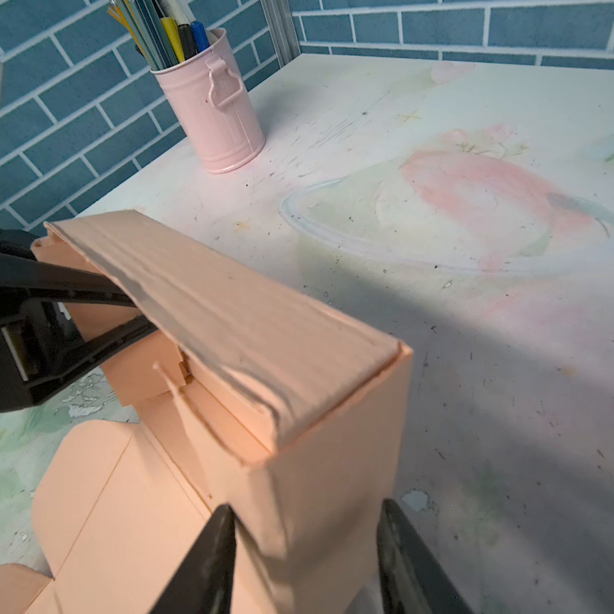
Question: Does the robot need to move its hand up or down, as its camera sees things, to point at the pen cup near (202, 84)?
[1] down
[2] up
Answer: [2] up

Question: How far is the pen cup near (202, 84) laterally from where the fingertips are?
[1] 4.3 inches right
[2] 4.3 inches left
Answer: [2] 4.3 inches left

Question: fingertips to the pen cup near (202, 84), forward component along the approach axis only?
[1] 15.2 inches
[2] 7.1 inches
Answer: [1] 15.2 inches

